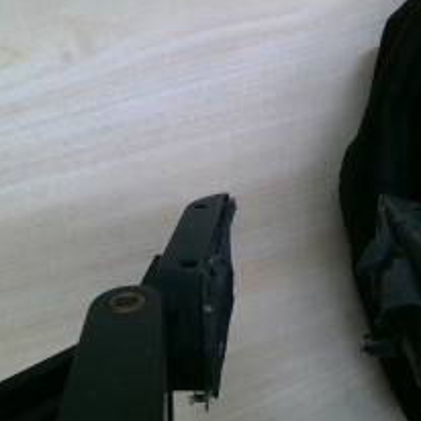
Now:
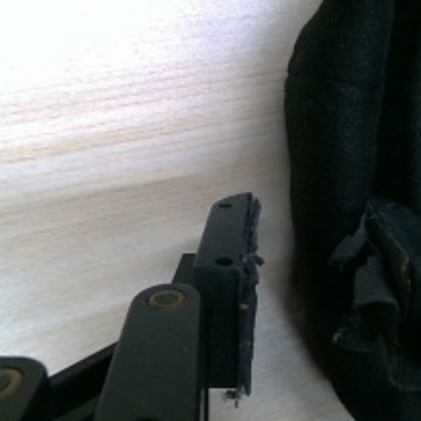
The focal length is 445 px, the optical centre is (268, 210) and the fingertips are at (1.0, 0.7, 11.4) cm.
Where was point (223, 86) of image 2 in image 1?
[290, 192]
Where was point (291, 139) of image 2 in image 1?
[347, 223]
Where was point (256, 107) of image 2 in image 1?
[315, 204]
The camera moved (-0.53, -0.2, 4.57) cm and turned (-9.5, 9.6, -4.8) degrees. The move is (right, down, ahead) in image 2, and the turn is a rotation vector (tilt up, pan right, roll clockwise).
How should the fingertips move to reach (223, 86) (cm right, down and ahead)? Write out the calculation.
Match in image 1: (290, 192)
Lens distortion: small
Corrected for the turn = (290, 192) rotated by (9.5, -9.6, 4.8) degrees = (219, 115)
Parallax in y = 115 - 86 = 29 px
Pixels from centre = 115 - 210 = -95 px
Depth = (focal length * move down - pixels from centre * move ahead) / parallax = (445 * (-0.2) - (-95) * 4.57) / 29 = (-89 - (-434.15)) / 29 = 345.15 / 29 = 11.9 cm
Right of the camera = (x - centre x) * depth / focal length = (223 - 268) * 11.9 / 445 = -1.2 cm
Down from the camera = (y - centre y) * depth / focal length = (86 - 210) * 11.9 / 445 = -3.3 cm
Offset = (right, down, depth) - fingertips = (-1.2, -3.3, 11.9) - (1.0, 0.7, 11.4) = (-2.2, -4.0, 0.5) cm
Between the fingers? no
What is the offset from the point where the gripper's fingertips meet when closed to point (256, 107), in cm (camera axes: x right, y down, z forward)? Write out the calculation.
Match in image 1: (315, 204)
Lens distortion: small
Corrected for the turn = (315, 204) rotated by (9.5, -9.6, 4.8) degrees = (244, 130)
Parallax in y = 130 - 107 = 23 px
Pixels from centre = 130 - 210 = -80 px
Depth = (focal length * move down - pixels from centre * move ahead) / parallax = (445 * (-0.2) - (-80) * 4.57) / 23 = (-89 - (-365.6)) / 23 = 276.6 / 23 = 12.0 cm
Right of the camera = (x - centre x) * depth / focal length = (256 - 268) * 12.0 / 445 = -0.3 cm
Down from the camera = (y - centre y) * depth / focal length = (107 - 210) * 12.0 / 445 = -2.8 cm
Offset = (right, down, depth) - fingertips = (-0.3, -2.8, 12.0) - (1.0, 0.7, 11.4) = (-1.3, -3.5, 0.6) cm
Between the fingers? no
